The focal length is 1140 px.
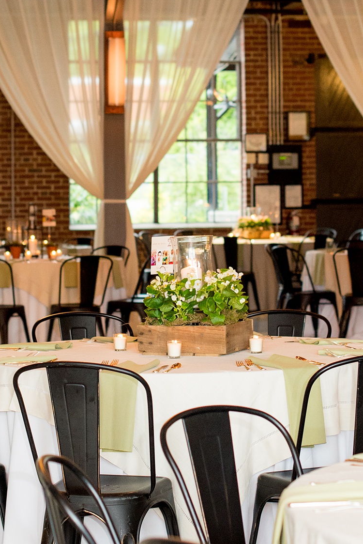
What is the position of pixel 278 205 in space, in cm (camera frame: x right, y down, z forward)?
(132, -91, 1559)

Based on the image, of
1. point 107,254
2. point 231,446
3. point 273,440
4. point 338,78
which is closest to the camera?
point 231,446

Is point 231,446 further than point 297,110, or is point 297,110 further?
point 297,110

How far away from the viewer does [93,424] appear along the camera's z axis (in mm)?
4005

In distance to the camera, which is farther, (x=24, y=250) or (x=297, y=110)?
(x=297, y=110)

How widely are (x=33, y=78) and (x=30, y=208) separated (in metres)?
2.95

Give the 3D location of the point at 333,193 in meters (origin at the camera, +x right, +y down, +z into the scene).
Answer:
(2.08, -1.08, 15.64)

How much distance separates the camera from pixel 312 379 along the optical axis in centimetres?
404

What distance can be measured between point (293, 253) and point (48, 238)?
8.73 ft

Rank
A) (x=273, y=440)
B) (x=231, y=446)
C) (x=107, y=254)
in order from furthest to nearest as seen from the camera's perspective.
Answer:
1. (x=107, y=254)
2. (x=273, y=440)
3. (x=231, y=446)

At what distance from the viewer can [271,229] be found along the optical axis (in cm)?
1301

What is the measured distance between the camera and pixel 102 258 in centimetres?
1015

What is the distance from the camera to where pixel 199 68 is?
11.7 m

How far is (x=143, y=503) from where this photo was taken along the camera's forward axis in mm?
3919

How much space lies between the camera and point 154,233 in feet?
51.2

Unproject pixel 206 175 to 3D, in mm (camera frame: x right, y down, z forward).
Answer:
(355, -1378, 16211)

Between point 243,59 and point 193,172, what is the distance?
5.74 feet

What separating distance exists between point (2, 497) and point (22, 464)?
0.16 meters

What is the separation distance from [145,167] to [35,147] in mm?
4140

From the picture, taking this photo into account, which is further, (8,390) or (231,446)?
(8,390)

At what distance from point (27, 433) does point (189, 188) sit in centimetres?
1224

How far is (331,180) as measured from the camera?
51.3ft

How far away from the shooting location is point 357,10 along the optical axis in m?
11.5
